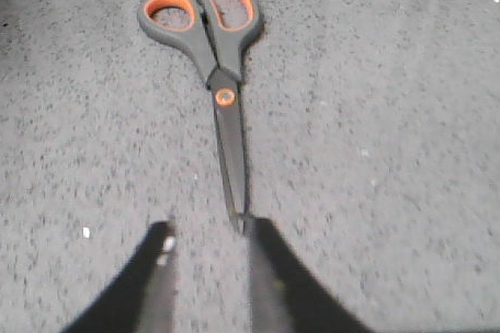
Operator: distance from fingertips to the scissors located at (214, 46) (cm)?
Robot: 23
